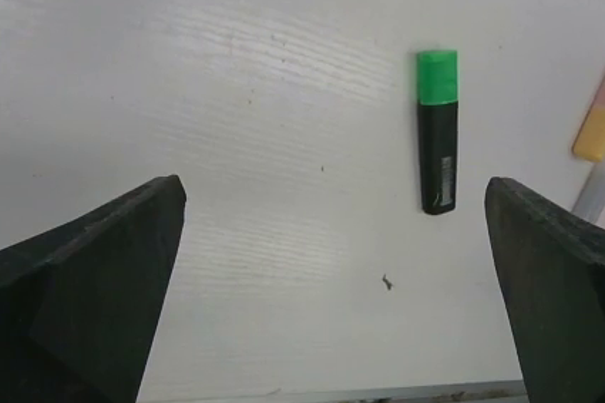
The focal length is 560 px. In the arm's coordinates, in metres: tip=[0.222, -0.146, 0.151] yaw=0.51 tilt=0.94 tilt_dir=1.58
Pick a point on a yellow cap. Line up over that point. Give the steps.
Yellow cap: pixel (594, 141)
Where the gripper would land: (177, 137)
Error right in the image ≈ 0.320 m
Error up in the image ≈ -0.024 m
Image right, in the arm's axes = (cos(yaw), sin(yaw)) = (cos(0.51), sin(0.51)) = (0.873, 0.488)
Image up, in the arm's axes = (-sin(yaw), cos(yaw)) = (-0.488, 0.873)
Move = error right · image right + error up · image up = 0.320 · (0.873, 0.488) + (-0.024) · (-0.488, 0.873) = (0.291, 0.135) m
Target = tip + move = (0.222, -0.146) + (0.291, 0.135) = (0.513, -0.011) m
Distance to move = √(0.291² + 0.135²) = 0.321 m
Lined up already (within 0.02 m)? 0.321 ≥ 0.02, so no
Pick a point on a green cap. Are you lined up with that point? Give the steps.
Green cap: pixel (439, 87)
Where the gripper would land: (177, 137)
Error right in the image ≈ 0.155 m
Error up in the image ≈ 0.021 m
Image right, in the arm's axes = (cos(yaw), sin(yaw)) = (cos(0.51), sin(0.51)) = (0.873, 0.488)
Image up, in the arm's axes = (-sin(yaw), cos(yaw)) = (-0.488, 0.873)
Move = error right · image right + error up · image up = 0.155 · (0.873, 0.488) + 0.021 · (-0.488, 0.873) = (0.125, 0.094) m
Target = tip + move = (0.222, -0.146) + (0.125, 0.094) = (0.347, -0.052) m
Distance to move = √(0.125² + 0.094²) = 0.156 m
Lined up (within 0.02 m)? 0.156 ≥ 0.02, so no
